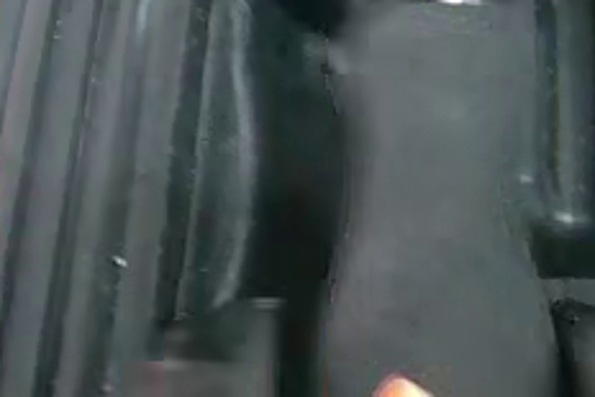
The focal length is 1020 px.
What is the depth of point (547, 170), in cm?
10.3
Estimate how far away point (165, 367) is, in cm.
8.1
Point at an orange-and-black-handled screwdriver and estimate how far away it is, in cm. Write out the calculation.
Position in the image: (439, 344)
Endpoints: (337, 250), (526, 241)
Size in the image = √((526 - 337)² + (250 - 241)²) = 189 px
Real size ≈ 1.6 cm
Depth = focal length × real size / size in the image = 1020 × 1.6 / 189 = 8.6 cm
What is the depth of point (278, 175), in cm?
10.8
